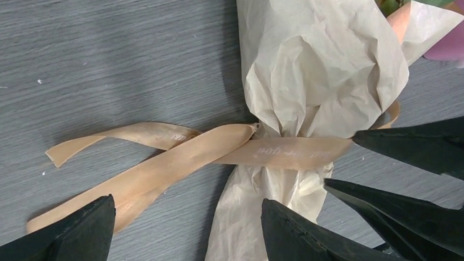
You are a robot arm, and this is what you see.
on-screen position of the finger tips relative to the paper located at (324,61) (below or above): below
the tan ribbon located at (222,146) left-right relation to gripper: right
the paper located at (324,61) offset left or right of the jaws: right 97 millimetres
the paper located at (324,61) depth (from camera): 214 millimetres
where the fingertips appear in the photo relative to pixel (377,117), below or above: below
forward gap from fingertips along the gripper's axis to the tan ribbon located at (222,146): 102 millimetres
